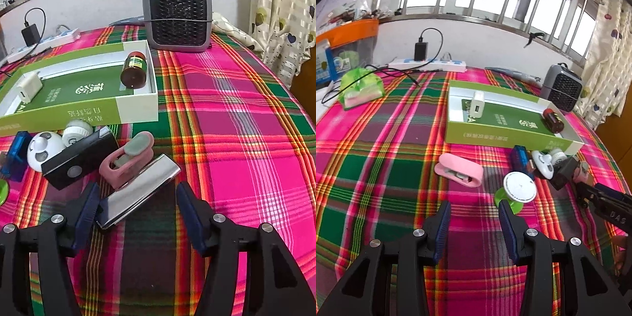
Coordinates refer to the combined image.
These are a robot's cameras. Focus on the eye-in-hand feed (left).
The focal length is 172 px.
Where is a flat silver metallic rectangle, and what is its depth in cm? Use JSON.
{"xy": [140, 191], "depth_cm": 12.0}
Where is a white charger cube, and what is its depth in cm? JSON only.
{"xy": [28, 88], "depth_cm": 21.4}
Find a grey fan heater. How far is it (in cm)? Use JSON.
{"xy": [177, 21], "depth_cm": 22.4}
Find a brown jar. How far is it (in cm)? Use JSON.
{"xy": [135, 70], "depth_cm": 18.6}
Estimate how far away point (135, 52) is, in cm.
21.4
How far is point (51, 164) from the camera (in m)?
0.122
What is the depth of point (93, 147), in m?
0.130
